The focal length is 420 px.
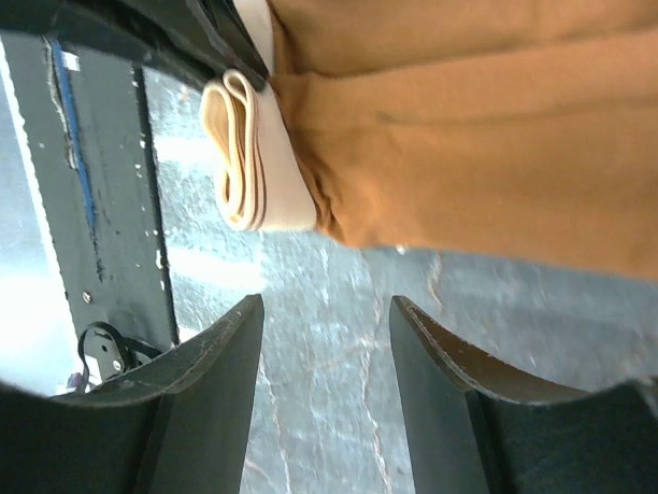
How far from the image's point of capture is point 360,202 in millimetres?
169

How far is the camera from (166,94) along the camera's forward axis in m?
0.22

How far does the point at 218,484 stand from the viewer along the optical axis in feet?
0.30

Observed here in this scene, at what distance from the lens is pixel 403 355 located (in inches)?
4.75

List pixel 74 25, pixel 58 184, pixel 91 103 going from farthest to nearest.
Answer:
pixel 58 184
pixel 91 103
pixel 74 25

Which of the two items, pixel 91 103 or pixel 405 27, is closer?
pixel 405 27

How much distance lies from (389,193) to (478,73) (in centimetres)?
5.1

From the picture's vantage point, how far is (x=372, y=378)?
21.6 centimetres

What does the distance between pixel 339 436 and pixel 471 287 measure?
125 mm

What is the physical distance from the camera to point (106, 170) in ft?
0.86

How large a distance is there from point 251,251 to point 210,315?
2.41 inches

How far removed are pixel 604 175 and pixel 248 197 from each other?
116mm

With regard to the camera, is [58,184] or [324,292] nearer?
[324,292]

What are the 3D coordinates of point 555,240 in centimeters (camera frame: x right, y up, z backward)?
(7.5, 0.2, -13.9)

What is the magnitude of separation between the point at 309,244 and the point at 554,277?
10.8cm

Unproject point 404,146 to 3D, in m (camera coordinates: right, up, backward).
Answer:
(0.028, 0.036, -0.153)

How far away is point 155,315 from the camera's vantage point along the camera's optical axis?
287mm

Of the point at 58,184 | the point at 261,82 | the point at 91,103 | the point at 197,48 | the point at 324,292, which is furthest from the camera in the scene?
the point at 58,184

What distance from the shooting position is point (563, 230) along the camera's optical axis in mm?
136

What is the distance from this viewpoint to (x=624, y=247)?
0.426 feet

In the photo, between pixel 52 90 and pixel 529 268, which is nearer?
pixel 529 268

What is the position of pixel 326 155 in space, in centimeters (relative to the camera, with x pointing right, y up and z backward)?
(-0.1, 3.7, -17.0)
